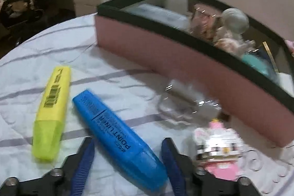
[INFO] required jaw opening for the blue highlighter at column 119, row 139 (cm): 2.5
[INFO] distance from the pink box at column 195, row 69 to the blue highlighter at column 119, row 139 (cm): 9.4
